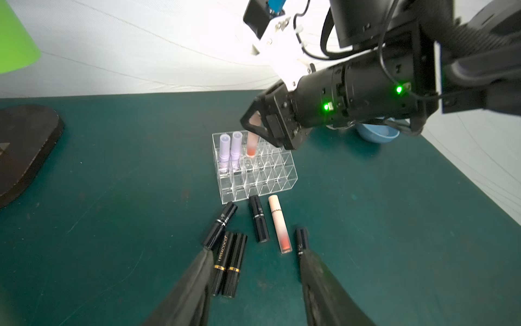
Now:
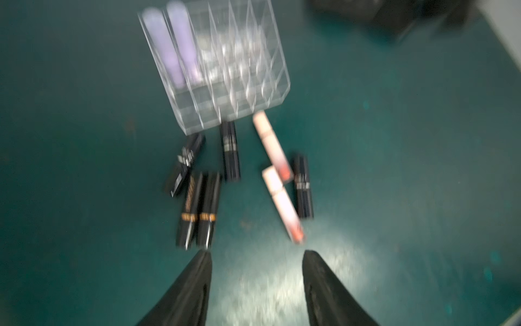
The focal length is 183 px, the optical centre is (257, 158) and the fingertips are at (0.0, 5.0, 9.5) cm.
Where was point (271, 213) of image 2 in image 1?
[284, 277]
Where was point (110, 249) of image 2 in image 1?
[151, 291]
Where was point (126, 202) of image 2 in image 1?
[172, 251]
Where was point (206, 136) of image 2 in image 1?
[238, 206]
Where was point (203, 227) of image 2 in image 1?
[230, 278]
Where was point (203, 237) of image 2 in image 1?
[229, 289]
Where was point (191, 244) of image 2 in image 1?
[219, 293]
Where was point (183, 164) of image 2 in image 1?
[220, 224]
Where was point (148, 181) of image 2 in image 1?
[191, 236]
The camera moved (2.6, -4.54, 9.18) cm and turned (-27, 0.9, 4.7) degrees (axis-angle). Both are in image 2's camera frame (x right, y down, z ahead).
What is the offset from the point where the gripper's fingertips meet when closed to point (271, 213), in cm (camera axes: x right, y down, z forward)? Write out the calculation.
Same point in image 1: (284, 277)
Lens distortion: small, but non-square pixels can throw off triangulation
Estimated depth ~ 23.5 cm
Right of the camera ~ 1.9 cm
Down from the camera ~ 6.7 cm
Offset = (right, down, depth) - fingertips = (1.9, 6.7, 23.5) - (0.0, 5.0, 9.5) = (1.9, 1.7, 14.0) cm
Would the fingertips close on that exact spot? no
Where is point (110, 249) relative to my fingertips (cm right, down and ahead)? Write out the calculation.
Same point in image 1: (151, 291)
Lens distortion: small
Without the rotation = (151, 291) rotated by (27, -0.9, -4.7) degrees = (174, 194)
Disparity in x = 174 - 110 = 64 px
Pixels from centre = 174 - 257 = -83 px
Depth = (focal length * move right - pixels from centre * move ahead) / disparity = (183 * 2.6 - (-83) * 9.18) / 64 = (475.8 - (-761.94)) / 64 = 1237.74 / 64 = 19.3 cm
Right of the camera ~ -15.6 cm
Down from the camera ~ 9.2 cm
Offset = (right, down, depth) - fingertips = (-15.6, 9.2, 19.3) - (0.0, 5.0, 9.5) = (-15.6, 4.2, 9.8) cm
Would the fingertips close on that exact spot? no
